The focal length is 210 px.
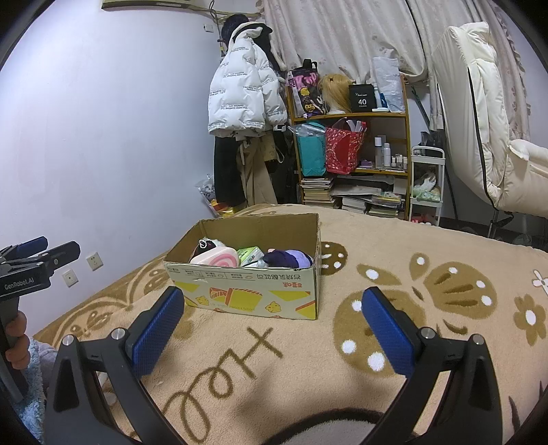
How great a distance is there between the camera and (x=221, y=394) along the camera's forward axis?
20.1 cm

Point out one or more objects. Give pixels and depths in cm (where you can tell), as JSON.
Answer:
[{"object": "pink roll plush", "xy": [219, 258], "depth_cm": 32.6}, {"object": "dark purple plush", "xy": [287, 258], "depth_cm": 28.3}, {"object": "curtain", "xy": [342, 30]}, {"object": "green tissue pack", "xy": [249, 255], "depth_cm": 36.5}]

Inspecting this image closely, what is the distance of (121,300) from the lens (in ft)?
1.284

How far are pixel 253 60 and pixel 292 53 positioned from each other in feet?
1.178

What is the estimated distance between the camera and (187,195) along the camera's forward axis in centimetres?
133.9

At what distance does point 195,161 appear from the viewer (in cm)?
133.0

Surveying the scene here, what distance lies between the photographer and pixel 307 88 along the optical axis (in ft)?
3.300

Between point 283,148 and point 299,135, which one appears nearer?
point 299,135

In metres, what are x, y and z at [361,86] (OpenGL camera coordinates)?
(0.477, 0.758, -0.880)

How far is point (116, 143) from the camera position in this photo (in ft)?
2.953

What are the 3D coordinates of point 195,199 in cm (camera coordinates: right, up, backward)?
(-54.1, 19.5, -138.9)

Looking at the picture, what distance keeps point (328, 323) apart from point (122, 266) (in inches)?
49.71

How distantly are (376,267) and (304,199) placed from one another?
987 mm

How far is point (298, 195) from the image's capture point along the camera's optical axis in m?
1.379

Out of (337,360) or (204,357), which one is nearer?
(337,360)

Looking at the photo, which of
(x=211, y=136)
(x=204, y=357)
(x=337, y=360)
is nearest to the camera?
(x=337, y=360)

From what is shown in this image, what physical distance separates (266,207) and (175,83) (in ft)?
3.744

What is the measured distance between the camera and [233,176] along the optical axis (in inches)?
49.98
